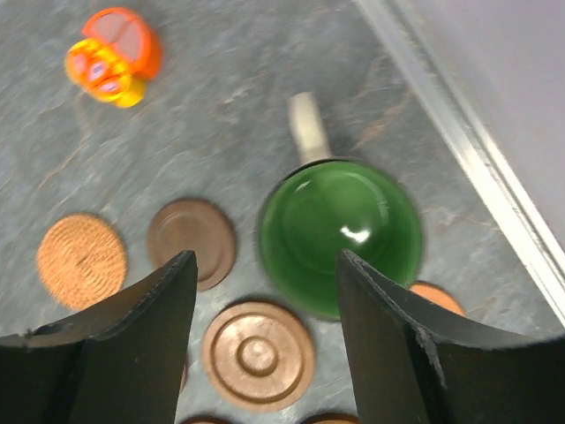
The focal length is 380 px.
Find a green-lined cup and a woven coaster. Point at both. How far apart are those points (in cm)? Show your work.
Green-lined cup: pixel (337, 208), depth: about 23.7 cm
Woven coaster: pixel (82, 267), depth: about 38.6 cm
Difference across the image: about 23.9 cm
Depth difference = 38.6 - 23.7 = 14.9 cm
Distance = sqrt(difference across the image^2 + depth difference^2) = sqrt(23.9^2 + 14.9^2) = 28.2 cm
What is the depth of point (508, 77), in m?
0.270
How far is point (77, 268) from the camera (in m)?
0.387
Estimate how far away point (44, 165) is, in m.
0.388
